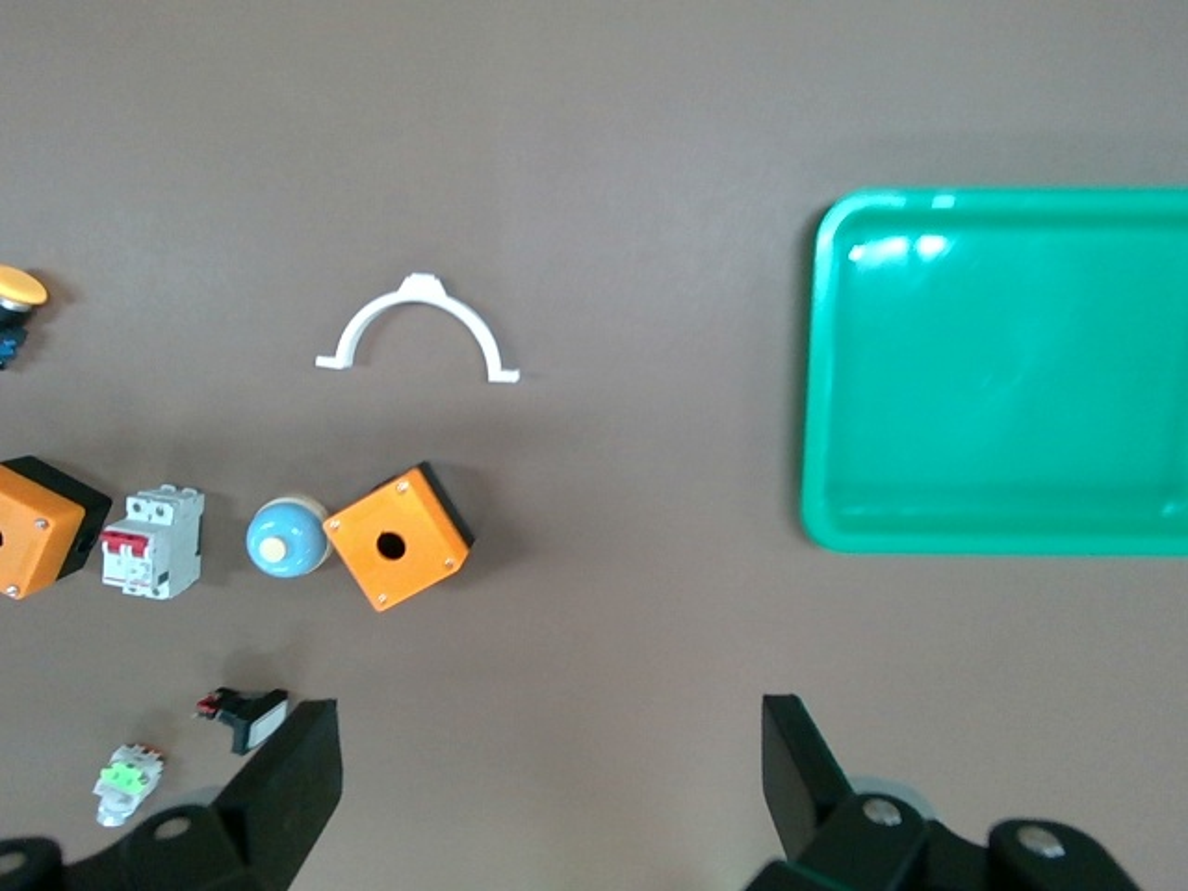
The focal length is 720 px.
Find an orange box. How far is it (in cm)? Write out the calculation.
Position in the image: (401, 539)
Endpoints: (350, 569), (453, 507)
Apparent span = √((453 − 350)² + (569 − 507)²) = 120 px
Real span ≈ 8.5 cm
Distance from the camera = focal length × real span ÷ apparent span = 720 × 8.5 ÷ 120 = 51.0 cm
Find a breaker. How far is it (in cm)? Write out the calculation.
Position in the image: (154, 546)
Endpoints: (148, 596), (154, 490)
Apparent span = √((154 − 148)² + (596 − 490)²) = 106 px
Real span ≈ 7.9 cm
Distance from the camera = focal length × real span ÷ apparent span = 720 × 7.9 ÷ 106 = 53.7 cm
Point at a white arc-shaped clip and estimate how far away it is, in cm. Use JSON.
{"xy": [418, 288], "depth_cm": 52.7}
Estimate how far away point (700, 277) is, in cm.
53.4
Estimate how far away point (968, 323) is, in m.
0.536
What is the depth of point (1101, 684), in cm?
58.8
